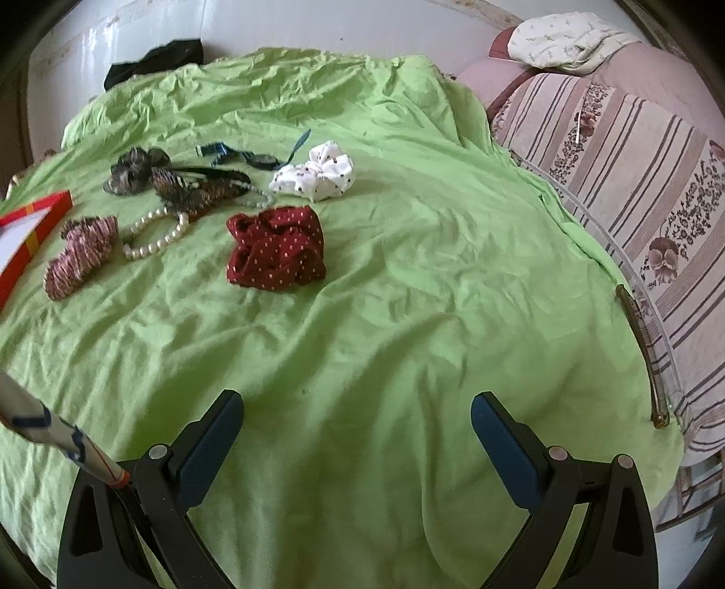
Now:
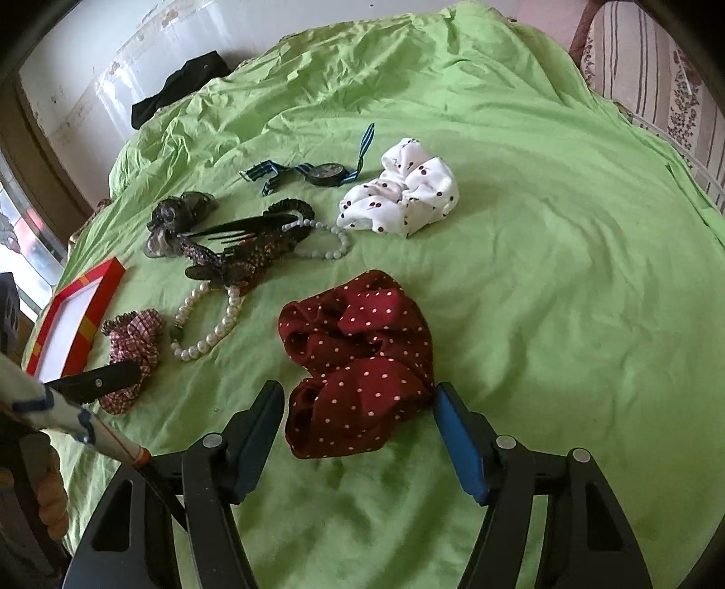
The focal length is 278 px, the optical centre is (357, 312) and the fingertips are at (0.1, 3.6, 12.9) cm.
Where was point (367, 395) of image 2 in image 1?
[284, 248]
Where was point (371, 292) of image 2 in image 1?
[292, 209]
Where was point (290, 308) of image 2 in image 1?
[237, 215]
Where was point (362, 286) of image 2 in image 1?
[285, 209]
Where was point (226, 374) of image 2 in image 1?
[171, 263]
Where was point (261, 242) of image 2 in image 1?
[217, 185]
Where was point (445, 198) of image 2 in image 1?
[345, 179]
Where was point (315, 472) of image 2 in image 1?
[239, 305]
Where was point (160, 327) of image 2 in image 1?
[115, 234]
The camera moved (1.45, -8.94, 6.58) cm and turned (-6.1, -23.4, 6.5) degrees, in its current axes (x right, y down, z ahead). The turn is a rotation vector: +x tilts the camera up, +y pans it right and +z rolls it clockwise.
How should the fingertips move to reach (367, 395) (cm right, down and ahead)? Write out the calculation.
In image 1: (284, 248)
Lens distortion: small
With the camera's turn undone = (284, 248) rotated by (6.1, 23.4, -6.5) degrees = (390, 220)
Shift in y = 220 - 395 = -175 px
Pixels from centre = 220 - 312 = -92 px
Depth = (focal length * move down - pixels from centre * move ahead) / shift = (278 * (-8.94) - (-92) * 6.58) / (-175) = (-2485.32 - (-605.36)) / (-175) = -1879.96 / (-175) = 10.7 cm
Right of the camera = (x - centre x) * depth / focal length = (367 - 357) * 10.7 / 278 = 0.4 cm
Down from the camera = (y - centre y) * depth / focal length = (395 - 312) * 10.7 / 278 = 3.2 cm
Offset = (right, down, depth) - fingertips = (0.4, 3.2, 10.7) - (0.1, 3.6, 12.9) = (0.3, -0.4, -2.2) cm
Between the fingers? yes
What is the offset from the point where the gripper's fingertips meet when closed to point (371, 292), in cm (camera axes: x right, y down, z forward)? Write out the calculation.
In image 1: (292, 209)
Lens distortion: small
With the camera's turn undone = (292, 209) rotated by (6.1, 23.4, -6.5) degrees = (393, 178)
Shift in y = 178 - 292 = -114 px
Pixels from centre = 178 - 312 = -134 px
Depth = (focal length * move down - pixels from centre * move ahead) / shift = (278 * (-8.94) - (-134) * 6.58) / (-114) = (-2485.32 - (-881.72)) / (-114) = -1603.6 / (-114) = 14.1 cm
Right of the camera = (x - centre x) * depth / focal length = (371 - 357) * 14.1 / 278 = 0.7 cm
Down from the camera = (y - centre y) * depth / focal length = (292 - 312) * 14.1 / 278 = -1.0 cm
Offset = (right, down, depth) - fingertips = (0.7, -1.0, 14.1) - (0.1, 3.6, 12.9) = (0.6, -4.6, 1.2) cm
Between the fingers? no
